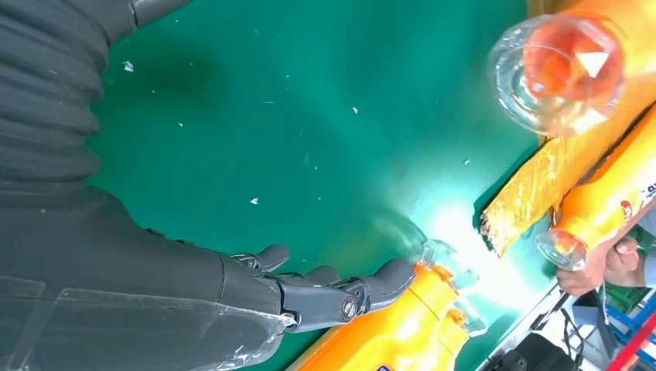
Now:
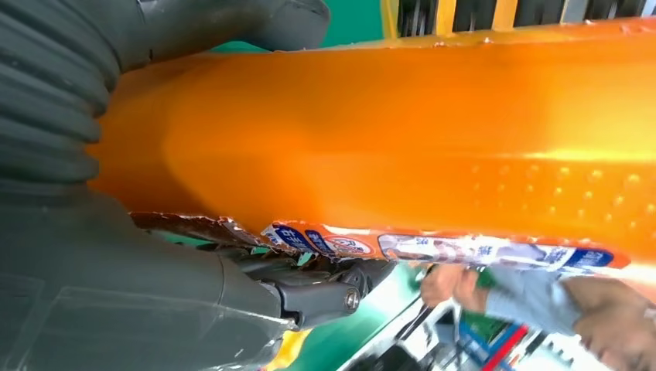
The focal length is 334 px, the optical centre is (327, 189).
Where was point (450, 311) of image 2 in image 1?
[590, 289]
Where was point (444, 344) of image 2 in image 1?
[584, 326]
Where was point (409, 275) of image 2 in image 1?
[546, 261]
